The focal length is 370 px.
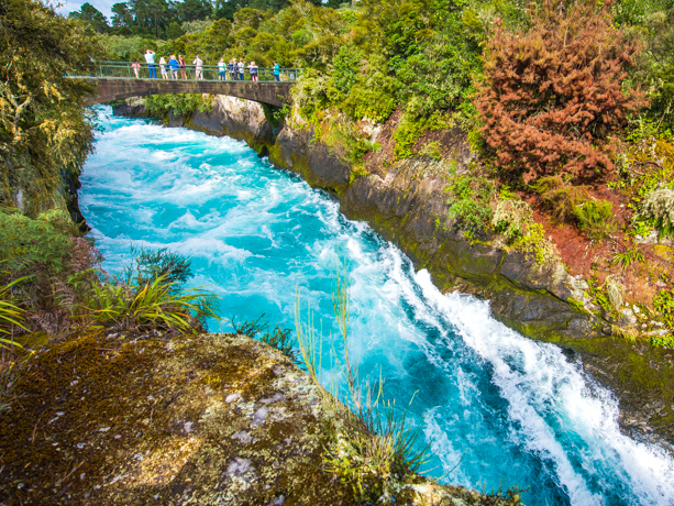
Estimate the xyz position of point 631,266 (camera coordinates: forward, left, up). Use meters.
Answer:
(6.39, -5.90, -0.26)

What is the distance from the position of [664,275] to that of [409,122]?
8594mm

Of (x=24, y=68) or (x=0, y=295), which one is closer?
(x=0, y=295)

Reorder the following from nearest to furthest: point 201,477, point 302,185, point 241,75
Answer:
point 201,477
point 302,185
point 241,75

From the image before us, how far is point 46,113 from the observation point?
10.2m

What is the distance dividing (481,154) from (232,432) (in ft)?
31.0

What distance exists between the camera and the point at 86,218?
48.1 ft

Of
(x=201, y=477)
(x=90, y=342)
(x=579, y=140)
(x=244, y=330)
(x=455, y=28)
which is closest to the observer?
(x=201, y=477)

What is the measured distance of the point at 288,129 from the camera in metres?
19.0

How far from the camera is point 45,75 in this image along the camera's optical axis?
393 inches

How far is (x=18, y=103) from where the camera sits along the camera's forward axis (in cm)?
978

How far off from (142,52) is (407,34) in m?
37.6

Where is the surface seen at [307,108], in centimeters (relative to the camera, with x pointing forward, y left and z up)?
(1700, 101, 633)

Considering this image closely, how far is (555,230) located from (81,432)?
27.5 feet

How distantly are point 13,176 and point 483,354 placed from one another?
1020 cm

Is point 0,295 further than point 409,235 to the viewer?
No

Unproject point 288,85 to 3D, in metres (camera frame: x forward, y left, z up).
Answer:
(20.11, 2.12, 8.59)

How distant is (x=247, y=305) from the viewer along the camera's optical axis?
373 inches

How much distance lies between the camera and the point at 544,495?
5099mm

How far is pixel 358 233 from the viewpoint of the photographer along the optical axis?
12590 mm

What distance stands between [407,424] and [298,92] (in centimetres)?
1510

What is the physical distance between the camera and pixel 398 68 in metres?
13.6

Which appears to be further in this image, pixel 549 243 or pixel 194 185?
pixel 194 185
